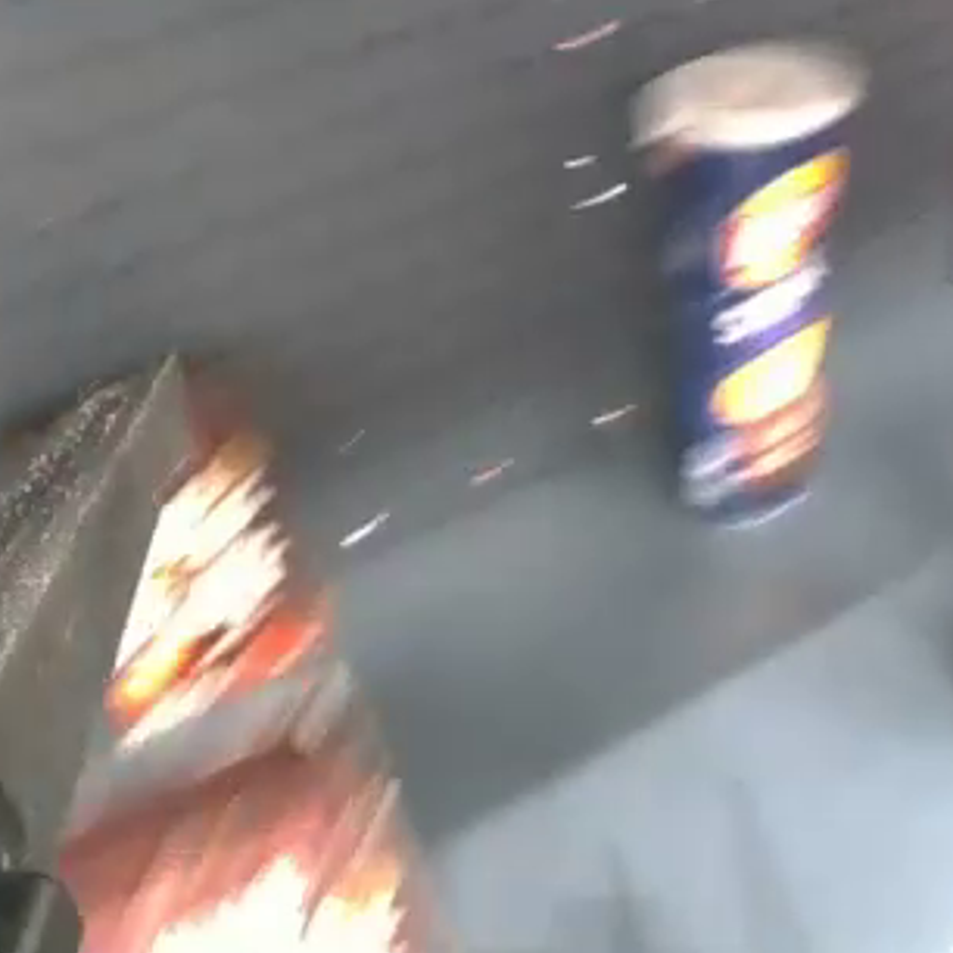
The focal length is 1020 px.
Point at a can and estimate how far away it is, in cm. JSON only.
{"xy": [739, 116], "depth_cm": 38.2}
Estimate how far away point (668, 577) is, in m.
0.476
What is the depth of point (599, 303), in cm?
50.2
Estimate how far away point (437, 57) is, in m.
0.401
